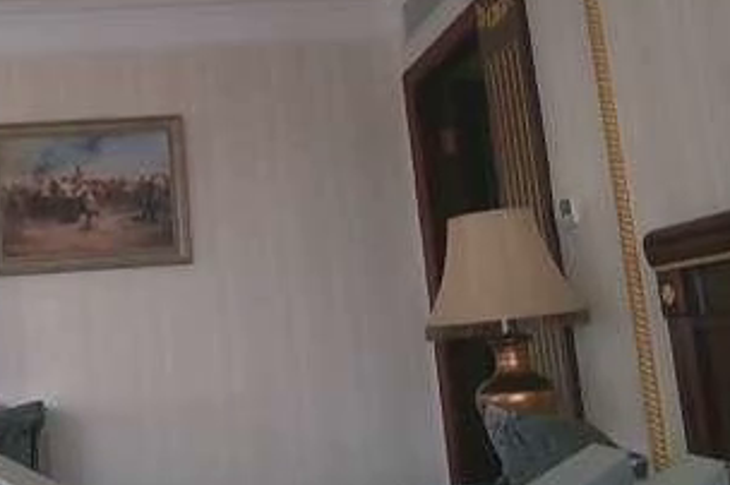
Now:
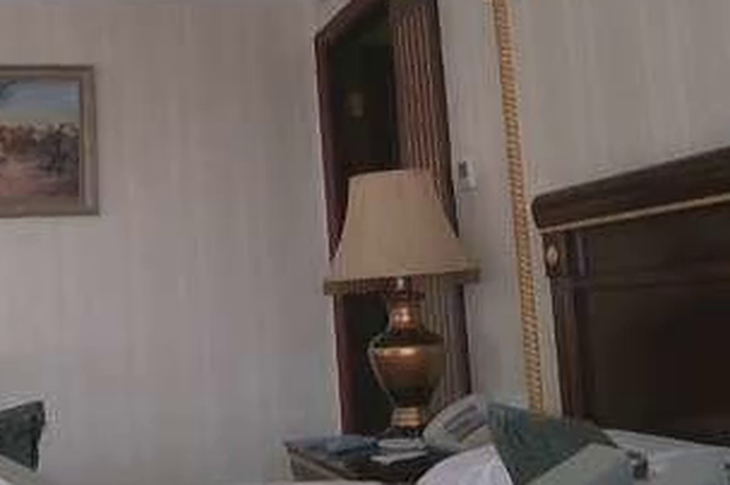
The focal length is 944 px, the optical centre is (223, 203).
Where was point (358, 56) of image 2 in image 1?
[449, 91]
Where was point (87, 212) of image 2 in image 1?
[181, 261]
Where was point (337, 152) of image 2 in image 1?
[431, 192]
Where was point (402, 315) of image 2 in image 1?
[509, 360]
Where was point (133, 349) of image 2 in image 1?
[232, 398]
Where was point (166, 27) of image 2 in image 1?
[253, 74]
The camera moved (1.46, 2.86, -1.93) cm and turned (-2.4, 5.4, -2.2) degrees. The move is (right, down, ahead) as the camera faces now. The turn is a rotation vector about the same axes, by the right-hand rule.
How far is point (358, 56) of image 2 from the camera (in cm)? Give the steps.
Same point in image 1: (449, 91)
Lens distortion: small
With the camera's turn undone = (449, 91) rotated by (2.4, -5.4, 2.2) degrees = (363, 60)
Parallax in x = 363 - 358 = 5 px, too small to triangulate
Depth ≈ 383.3 cm
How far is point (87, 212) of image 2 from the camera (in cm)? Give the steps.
Same point in image 1: (181, 261)
Lens distortion: small
With the camera's turn undone = (181, 261) rotated by (2.4, -5.4, 2.2) degrees = (90, 218)
Parallax in y = 218 - 212 = 6 px, too small to triangulate
Depth ≈ 371.6 cm
